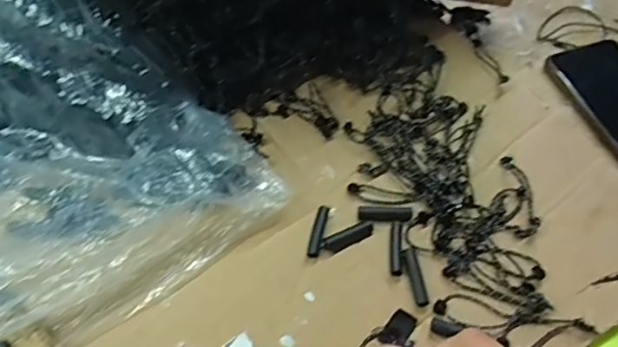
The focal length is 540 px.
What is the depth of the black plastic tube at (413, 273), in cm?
35.9
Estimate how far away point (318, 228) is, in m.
0.369
